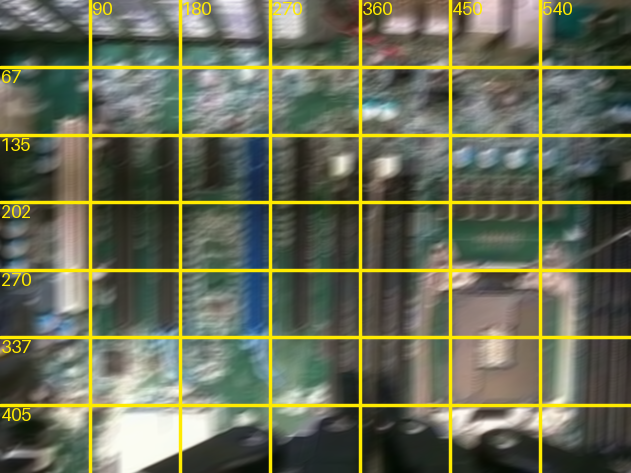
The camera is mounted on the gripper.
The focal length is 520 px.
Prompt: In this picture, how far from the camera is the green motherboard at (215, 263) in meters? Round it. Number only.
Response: 0.25

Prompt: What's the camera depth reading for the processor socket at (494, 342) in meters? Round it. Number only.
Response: 0.25

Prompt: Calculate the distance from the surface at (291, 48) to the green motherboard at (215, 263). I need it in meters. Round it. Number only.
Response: 0.11

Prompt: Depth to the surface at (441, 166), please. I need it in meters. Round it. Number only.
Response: 0.25

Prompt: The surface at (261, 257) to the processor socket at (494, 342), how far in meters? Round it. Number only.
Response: 0.12

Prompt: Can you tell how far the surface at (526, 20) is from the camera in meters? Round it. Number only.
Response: 0.22

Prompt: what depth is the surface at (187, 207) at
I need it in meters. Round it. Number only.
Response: 0.25

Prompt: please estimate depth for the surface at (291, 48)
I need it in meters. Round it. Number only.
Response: 0.24

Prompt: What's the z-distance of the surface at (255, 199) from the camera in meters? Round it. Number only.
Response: 0.24

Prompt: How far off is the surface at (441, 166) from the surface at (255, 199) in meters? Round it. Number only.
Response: 0.09

